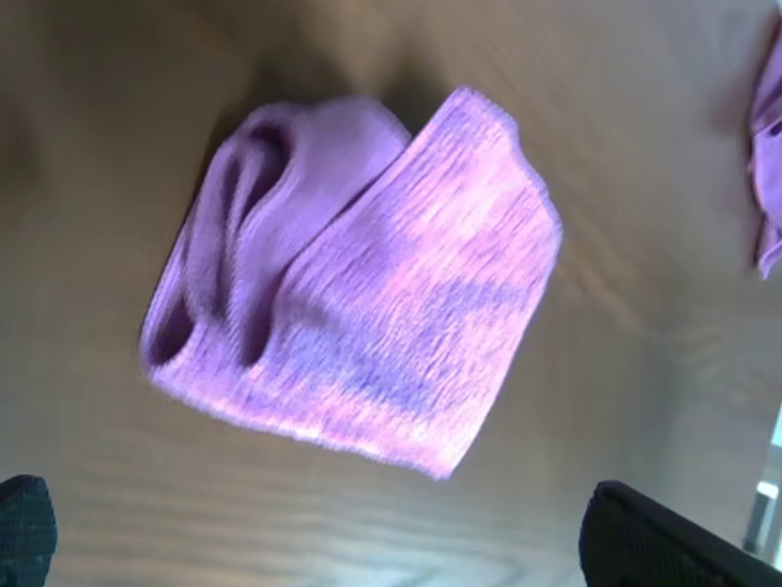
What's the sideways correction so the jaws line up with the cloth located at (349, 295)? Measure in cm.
right 1.4 centimetres
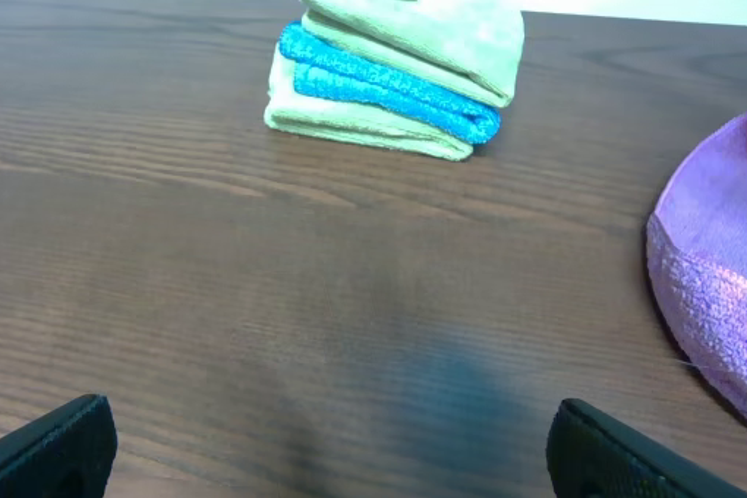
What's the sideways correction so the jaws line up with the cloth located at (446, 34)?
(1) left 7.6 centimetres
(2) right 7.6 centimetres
2
